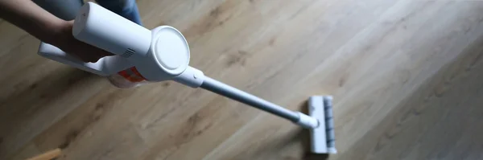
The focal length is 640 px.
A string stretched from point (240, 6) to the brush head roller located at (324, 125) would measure 0.59 metres.
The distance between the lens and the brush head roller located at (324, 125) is 2.39 metres.
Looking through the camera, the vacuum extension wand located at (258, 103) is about 2.07 metres away.
